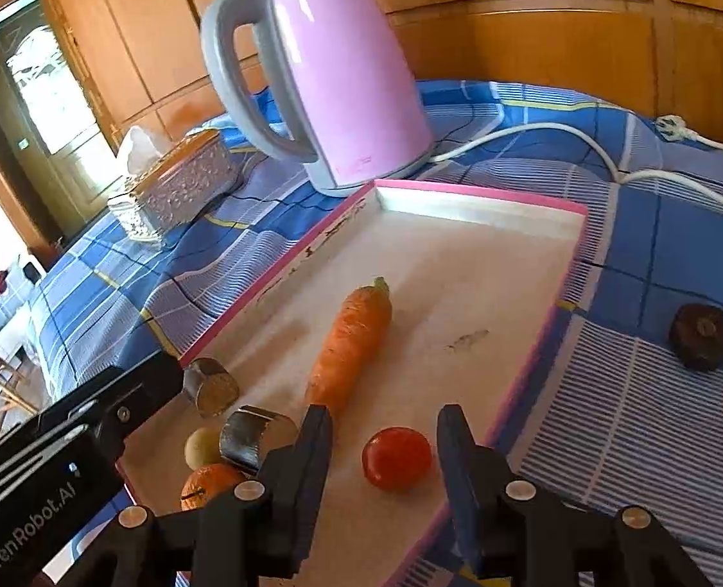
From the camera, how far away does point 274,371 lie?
0.242 meters

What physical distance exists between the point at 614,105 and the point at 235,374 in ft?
1.507

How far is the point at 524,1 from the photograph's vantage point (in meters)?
0.331

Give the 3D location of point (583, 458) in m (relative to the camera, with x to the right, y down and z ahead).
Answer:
(0.100, 0.074, 0.146)

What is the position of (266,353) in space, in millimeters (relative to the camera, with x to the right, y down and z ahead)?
(-64, 39, 257)

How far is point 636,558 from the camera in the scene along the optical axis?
0.047 meters

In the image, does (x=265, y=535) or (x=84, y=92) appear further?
(x=84, y=92)

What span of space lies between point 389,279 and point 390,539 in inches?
6.78

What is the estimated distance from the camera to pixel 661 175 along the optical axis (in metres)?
0.229

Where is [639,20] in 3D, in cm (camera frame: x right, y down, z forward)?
(28.7, -29.7, 26.4)

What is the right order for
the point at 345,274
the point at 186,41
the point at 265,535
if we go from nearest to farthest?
1. the point at 265,535
2. the point at 345,274
3. the point at 186,41

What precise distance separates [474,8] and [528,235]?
0.328 metres

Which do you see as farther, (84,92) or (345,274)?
(84,92)

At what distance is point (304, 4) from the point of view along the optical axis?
26.7cm

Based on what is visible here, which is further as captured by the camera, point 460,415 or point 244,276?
point 244,276

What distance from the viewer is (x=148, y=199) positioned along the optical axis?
43.3 cm

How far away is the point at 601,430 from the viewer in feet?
0.501

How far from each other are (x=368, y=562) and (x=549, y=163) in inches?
12.55

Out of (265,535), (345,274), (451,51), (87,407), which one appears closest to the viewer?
(265,535)

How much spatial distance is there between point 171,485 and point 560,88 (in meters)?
0.530

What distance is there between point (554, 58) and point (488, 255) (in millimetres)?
303

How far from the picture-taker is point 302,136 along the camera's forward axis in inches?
13.67

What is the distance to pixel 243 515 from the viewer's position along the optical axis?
6.7 centimetres
